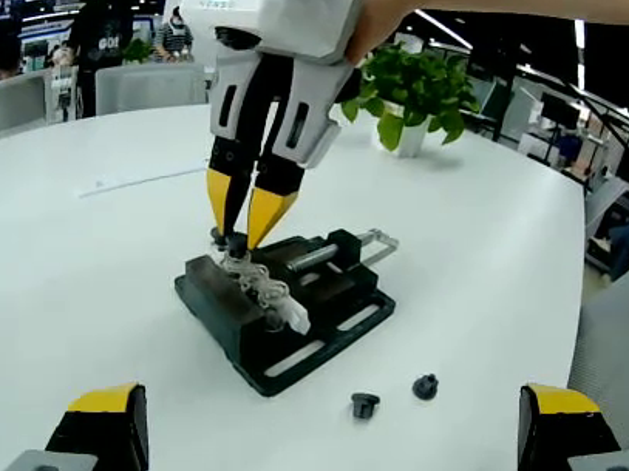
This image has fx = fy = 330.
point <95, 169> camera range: 48.4 centimetres.
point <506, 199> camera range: 68.1 centimetres.
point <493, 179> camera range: 82.8 centimetres.
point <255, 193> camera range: 19.8 centimetres.
